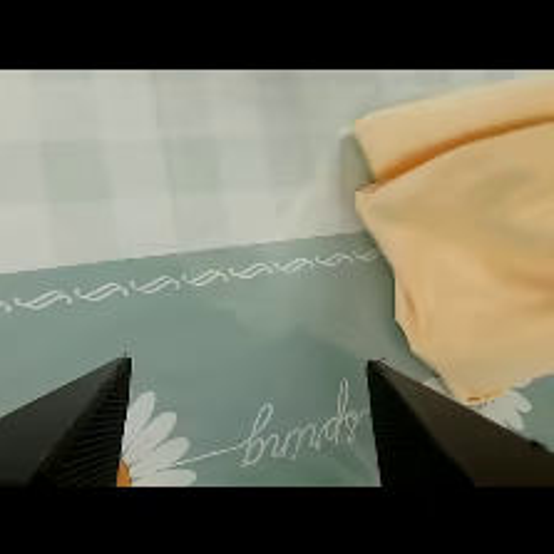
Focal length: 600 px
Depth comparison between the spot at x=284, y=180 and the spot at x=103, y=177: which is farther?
The spot at x=284, y=180
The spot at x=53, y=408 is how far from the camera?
9.0 centimetres
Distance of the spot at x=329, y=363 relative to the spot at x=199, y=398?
10.1 centimetres
